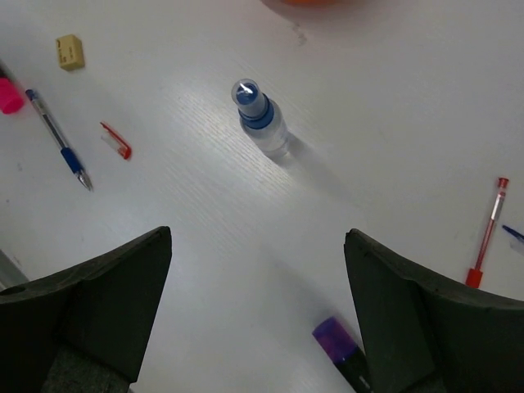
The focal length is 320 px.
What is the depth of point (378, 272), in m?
0.102
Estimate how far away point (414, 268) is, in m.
0.095
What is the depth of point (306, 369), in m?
0.299
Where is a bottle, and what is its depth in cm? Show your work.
Position in the image: (263, 123)
Edges: (245, 132), (276, 104)
Size in the image = √((276 − 245)² + (132 − 104)²) = 42 px
Physical size ≈ 2.9 cm
Distance = focal length × physical size / size in the image = 320 × 2.9 / 42 = 22.1 cm
